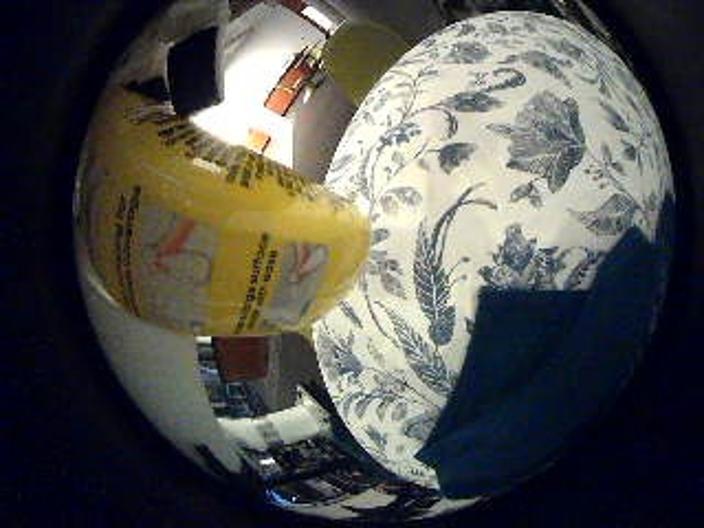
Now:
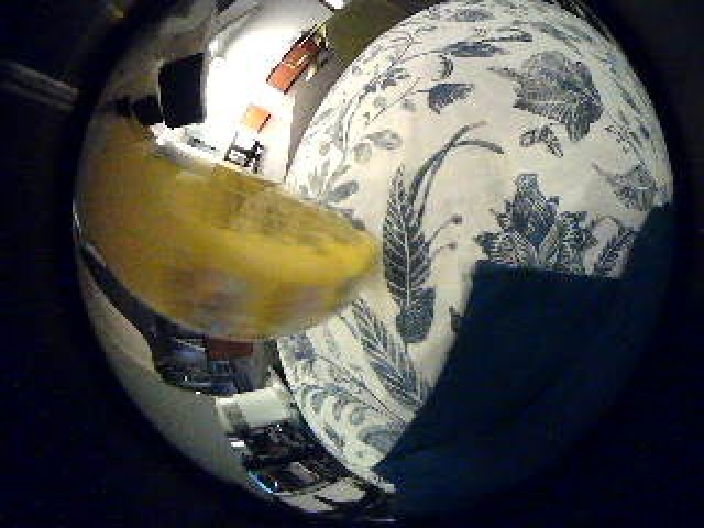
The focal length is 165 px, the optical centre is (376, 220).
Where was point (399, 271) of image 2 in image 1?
[428, 296]
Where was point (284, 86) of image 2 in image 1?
[282, 110]
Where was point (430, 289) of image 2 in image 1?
[450, 307]
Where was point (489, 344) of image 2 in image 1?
[493, 339]
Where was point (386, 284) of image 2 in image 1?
[419, 306]
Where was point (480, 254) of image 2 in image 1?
[483, 281]
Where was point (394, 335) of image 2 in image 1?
[428, 341]
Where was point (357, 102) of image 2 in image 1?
[376, 154]
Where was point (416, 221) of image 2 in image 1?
[438, 261]
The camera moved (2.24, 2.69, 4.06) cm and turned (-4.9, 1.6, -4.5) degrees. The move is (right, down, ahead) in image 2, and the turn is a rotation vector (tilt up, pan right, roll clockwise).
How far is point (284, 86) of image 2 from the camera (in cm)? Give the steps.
Same point in image 1: (282, 110)
Lens distortion: too large to triangulate
Estimated depth ≈ 296.7 cm
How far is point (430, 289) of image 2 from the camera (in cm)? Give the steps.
Same point in image 1: (450, 307)
Lens distortion: too large to triangulate
Estimated depth ≈ 8.5 cm
